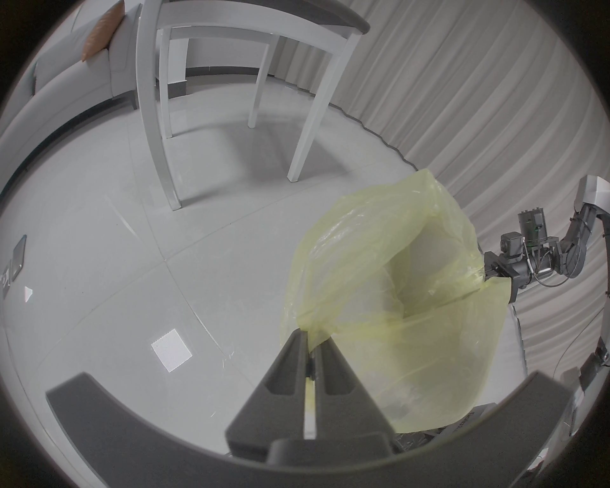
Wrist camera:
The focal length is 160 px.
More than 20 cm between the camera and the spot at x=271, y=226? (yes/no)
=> Yes
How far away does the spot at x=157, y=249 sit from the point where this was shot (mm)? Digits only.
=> 265
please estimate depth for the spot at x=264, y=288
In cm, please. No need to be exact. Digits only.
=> 31
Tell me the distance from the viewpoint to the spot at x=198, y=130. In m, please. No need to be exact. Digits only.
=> 0.48
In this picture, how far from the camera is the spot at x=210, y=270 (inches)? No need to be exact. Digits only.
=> 11
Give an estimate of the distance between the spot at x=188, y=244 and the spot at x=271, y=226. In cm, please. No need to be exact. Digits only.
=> 19
